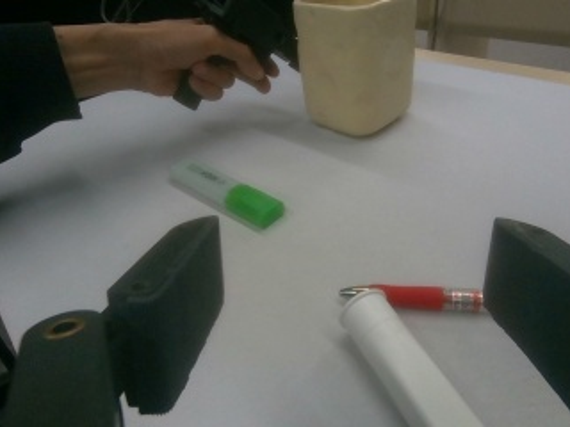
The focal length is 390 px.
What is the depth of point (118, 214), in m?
0.299
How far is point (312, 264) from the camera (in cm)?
24.0
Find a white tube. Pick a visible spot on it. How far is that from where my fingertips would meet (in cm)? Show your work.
Where the fingertips would meet: pixel (348, 236), depth ≈ 11.2 cm
White tube: pixel (428, 399), depth ≈ 15.2 cm
Forward = object depth - fingertip depth = 15.2 - 11.2 = 4.0 cm
Right of the fingertips ≈ 3.5 cm
Down from the fingertips ≈ 6.7 cm
Distance = sqrt(forward^2 + right^2 + down^2) = sqrt(4.0^2 + 3.5^2 + 6.7^2) = 8.6 cm
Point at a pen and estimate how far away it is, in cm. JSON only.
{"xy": [407, 298], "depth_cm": 20.3}
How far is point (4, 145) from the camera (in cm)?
29.4
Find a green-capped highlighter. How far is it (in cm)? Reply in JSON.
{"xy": [244, 201], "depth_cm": 27.6}
